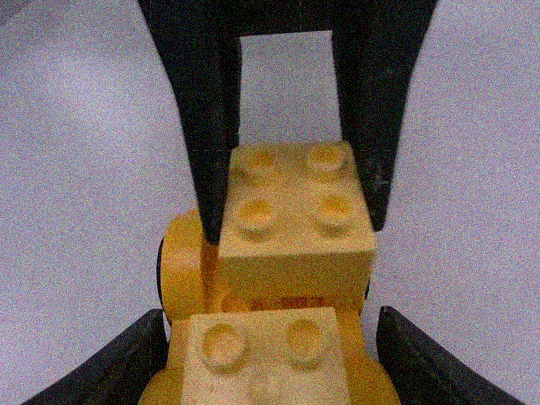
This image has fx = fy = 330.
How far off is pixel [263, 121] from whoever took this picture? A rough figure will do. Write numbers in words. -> seventeen centimetres
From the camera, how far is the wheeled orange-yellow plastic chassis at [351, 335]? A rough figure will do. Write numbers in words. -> eight centimetres
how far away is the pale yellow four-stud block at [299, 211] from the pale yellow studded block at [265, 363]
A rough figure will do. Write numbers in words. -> three centimetres
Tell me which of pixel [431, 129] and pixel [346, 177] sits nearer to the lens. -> pixel [346, 177]
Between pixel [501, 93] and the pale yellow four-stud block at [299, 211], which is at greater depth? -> pixel [501, 93]
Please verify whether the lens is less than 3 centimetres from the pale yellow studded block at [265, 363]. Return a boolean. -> false
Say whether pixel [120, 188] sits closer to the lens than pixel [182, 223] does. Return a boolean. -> false
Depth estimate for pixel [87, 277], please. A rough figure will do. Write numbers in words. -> twelve centimetres
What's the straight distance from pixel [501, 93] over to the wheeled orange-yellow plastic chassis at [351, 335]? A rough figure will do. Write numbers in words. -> seventeen centimetres
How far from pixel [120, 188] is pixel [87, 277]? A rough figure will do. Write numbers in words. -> four centimetres
